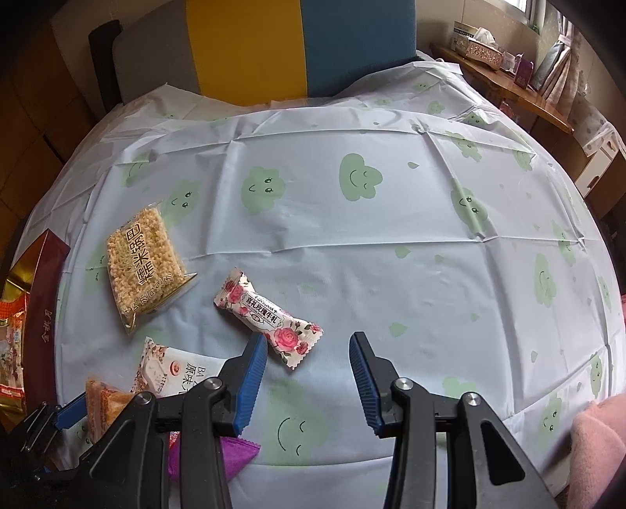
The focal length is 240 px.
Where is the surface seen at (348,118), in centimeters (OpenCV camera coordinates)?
(5.3, -20.4, 26.8)

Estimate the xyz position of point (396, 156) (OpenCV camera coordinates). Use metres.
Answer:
(0.099, -0.131, 0.234)

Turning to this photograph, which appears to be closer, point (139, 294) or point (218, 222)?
point (139, 294)

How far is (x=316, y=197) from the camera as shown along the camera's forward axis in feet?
0.701

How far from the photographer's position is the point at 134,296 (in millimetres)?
160

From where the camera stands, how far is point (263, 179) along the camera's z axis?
0.748 feet

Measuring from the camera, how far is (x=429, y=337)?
0.156 m

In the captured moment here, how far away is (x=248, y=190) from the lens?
0.731ft

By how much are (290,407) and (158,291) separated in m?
0.132

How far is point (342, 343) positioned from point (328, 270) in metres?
0.056

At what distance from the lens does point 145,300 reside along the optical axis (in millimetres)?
160

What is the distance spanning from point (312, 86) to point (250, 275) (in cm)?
74.9

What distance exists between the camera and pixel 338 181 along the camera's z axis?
22.1cm

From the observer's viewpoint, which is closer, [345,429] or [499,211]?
[345,429]

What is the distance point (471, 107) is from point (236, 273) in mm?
559

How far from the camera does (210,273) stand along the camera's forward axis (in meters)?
0.187

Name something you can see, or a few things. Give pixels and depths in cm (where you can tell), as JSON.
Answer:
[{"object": "ornate patterned tissue box", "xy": [478, 49]}, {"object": "black upright post", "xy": [102, 63]}, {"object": "rose-print candy", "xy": [270, 317], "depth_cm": 15.6}, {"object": "small purple carton", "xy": [523, 73]}, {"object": "pale blue plastic tablecloth", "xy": [391, 243], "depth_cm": 19.0}, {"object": "white cabinet", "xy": [598, 156]}]

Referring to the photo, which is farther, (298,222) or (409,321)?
(298,222)
